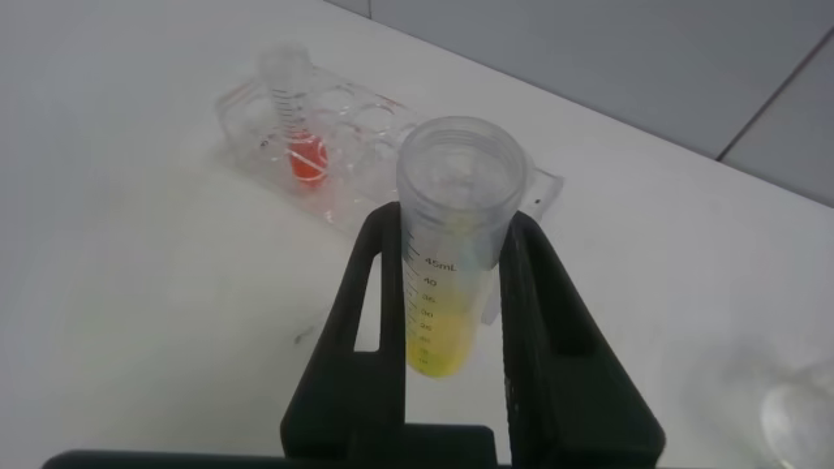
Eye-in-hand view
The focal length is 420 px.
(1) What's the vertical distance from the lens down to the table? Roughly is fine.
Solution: 278 mm
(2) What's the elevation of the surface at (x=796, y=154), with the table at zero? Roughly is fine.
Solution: 29 mm
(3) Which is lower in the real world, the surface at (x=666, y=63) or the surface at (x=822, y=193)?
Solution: the surface at (x=822, y=193)
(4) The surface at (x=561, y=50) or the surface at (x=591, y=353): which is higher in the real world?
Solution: the surface at (x=591, y=353)
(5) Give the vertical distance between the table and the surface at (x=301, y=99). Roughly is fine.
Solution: 108 mm
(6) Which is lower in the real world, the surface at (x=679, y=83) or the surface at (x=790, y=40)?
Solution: the surface at (x=679, y=83)
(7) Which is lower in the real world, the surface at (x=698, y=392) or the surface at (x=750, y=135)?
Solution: the surface at (x=698, y=392)
